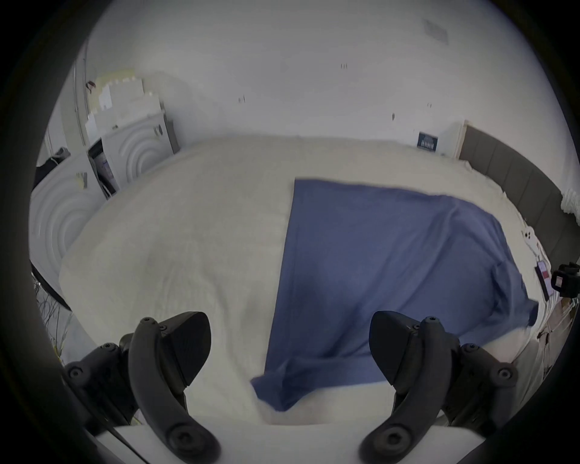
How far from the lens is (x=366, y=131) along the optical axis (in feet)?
2.99

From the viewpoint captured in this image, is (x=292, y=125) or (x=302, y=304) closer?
(x=302, y=304)

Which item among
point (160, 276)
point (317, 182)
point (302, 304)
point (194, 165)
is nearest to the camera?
point (302, 304)

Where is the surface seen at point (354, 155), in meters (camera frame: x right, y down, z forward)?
(0.257, -0.309, 0.613)

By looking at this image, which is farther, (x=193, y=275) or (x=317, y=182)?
(x=317, y=182)

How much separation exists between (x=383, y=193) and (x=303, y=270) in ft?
0.99

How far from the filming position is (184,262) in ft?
0.88

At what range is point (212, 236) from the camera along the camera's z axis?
313 millimetres

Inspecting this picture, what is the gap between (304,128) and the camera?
3.166ft

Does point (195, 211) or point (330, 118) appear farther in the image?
point (330, 118)

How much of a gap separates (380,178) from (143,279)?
0.65 m

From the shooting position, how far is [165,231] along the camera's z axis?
0.33 metres

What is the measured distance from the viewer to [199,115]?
0.94m

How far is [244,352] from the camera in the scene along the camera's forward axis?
0.17m

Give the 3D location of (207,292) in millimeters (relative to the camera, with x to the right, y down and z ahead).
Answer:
(-124, 91, 229)

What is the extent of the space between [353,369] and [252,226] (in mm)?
289

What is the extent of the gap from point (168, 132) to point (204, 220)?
1.17m

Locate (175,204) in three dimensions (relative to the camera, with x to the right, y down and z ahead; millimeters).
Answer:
(-327, -81, 410)

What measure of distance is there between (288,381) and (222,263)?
0.20 metres

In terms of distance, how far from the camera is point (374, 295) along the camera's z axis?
0.22 metres

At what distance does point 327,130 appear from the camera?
3.130 ft

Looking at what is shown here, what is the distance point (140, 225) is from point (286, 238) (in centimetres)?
41.1

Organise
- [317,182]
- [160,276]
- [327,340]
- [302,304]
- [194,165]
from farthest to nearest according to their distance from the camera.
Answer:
1. [194,165]
2. [317,182]
3. [160,276]
4. [302,304]
5. [327,340]
